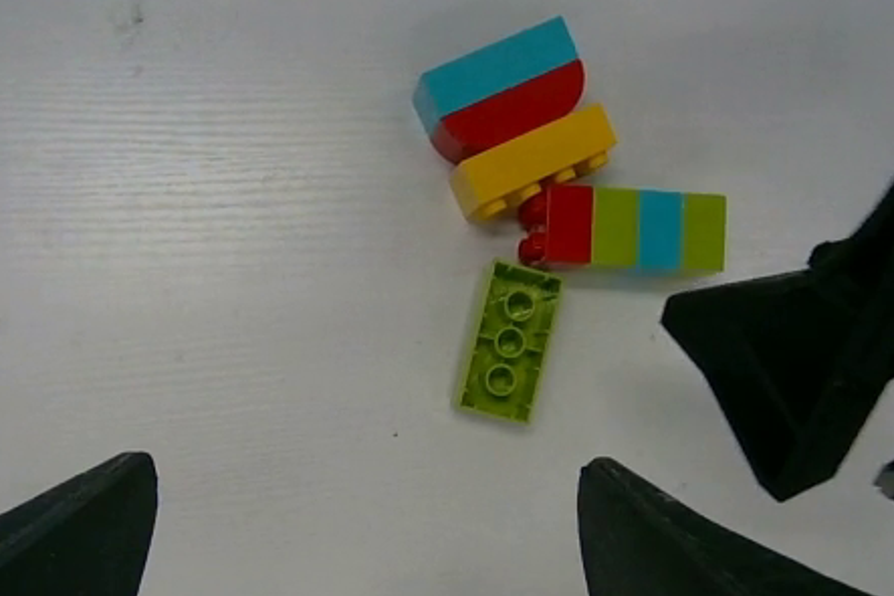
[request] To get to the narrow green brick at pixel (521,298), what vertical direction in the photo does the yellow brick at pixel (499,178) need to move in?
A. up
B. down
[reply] B
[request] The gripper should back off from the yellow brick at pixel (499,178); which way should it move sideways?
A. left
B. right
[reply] A
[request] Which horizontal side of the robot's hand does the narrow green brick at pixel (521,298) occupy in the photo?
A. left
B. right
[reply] B
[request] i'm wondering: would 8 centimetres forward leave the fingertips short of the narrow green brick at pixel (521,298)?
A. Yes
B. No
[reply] A
